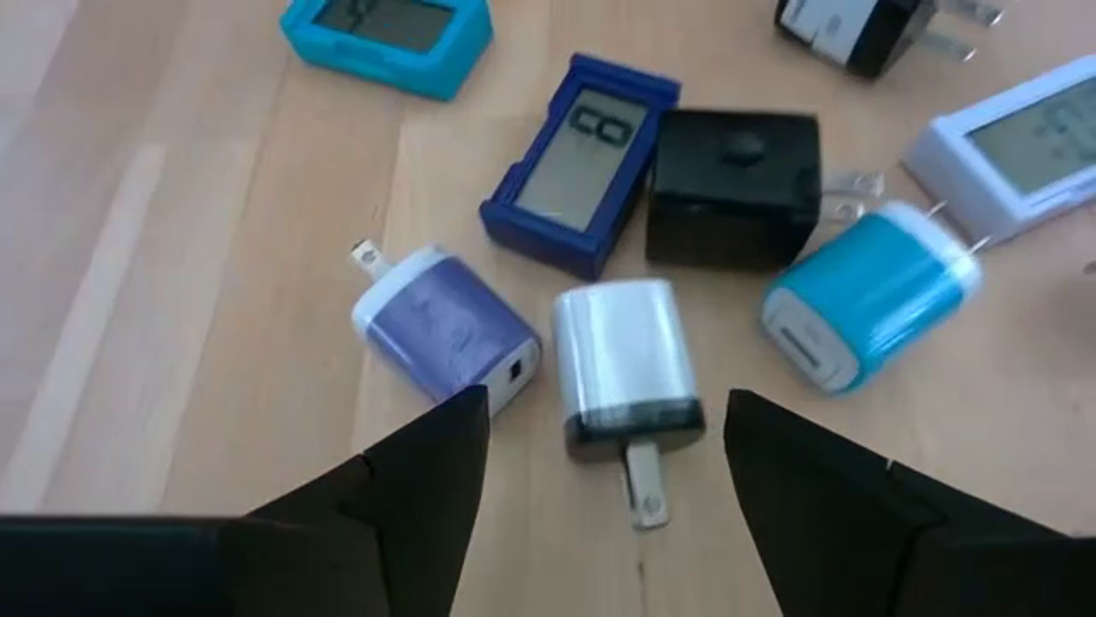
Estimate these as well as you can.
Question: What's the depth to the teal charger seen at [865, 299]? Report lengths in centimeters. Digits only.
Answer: 11.8

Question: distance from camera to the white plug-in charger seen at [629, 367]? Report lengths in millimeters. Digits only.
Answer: 115

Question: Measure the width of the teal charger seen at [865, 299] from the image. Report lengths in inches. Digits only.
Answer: 1.1

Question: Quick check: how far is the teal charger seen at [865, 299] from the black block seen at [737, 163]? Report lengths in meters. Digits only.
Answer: 0.042

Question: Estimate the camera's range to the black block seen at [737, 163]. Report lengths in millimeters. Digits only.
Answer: 131

